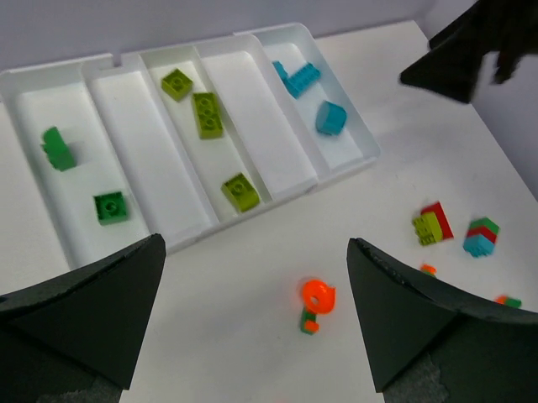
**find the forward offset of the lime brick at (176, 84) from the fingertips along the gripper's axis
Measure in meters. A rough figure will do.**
around 0.34 metres

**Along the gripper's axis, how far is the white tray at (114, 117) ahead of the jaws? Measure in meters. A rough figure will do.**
around 0.29 metres

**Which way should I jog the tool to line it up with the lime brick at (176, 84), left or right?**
left

